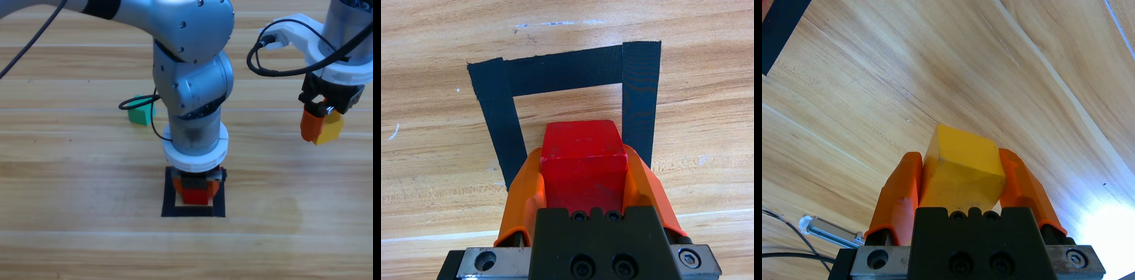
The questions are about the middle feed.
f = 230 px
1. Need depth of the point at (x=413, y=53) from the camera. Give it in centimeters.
11.9 cm
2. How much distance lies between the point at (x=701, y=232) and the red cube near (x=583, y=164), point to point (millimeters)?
150 mm
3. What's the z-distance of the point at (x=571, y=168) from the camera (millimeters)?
108 mm
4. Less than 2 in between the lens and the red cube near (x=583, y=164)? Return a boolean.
false
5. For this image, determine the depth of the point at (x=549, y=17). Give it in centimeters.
11.1 cm
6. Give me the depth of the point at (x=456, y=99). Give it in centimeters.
13.2 cm
